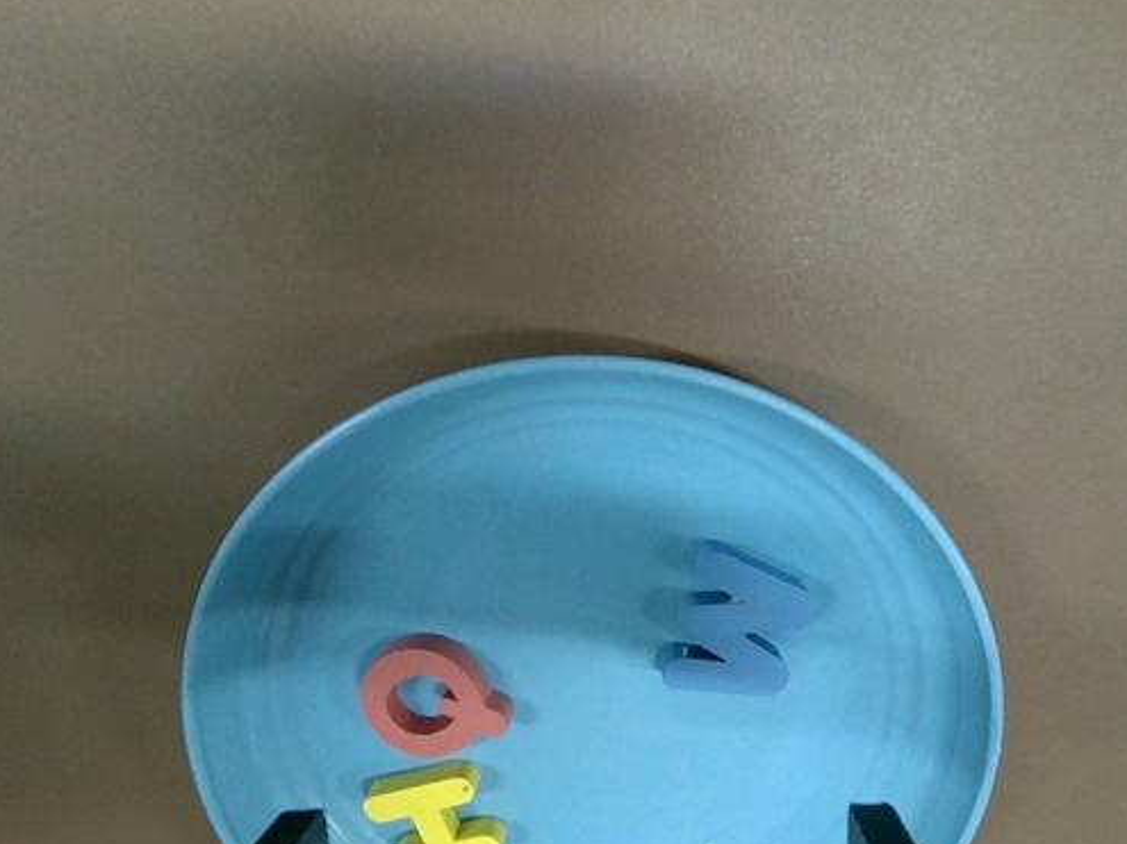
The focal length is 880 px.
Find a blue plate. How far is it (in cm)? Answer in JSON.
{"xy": [515, 510], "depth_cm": 21.4}
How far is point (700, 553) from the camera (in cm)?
21.5
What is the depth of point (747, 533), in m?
0.216
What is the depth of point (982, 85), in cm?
18.6
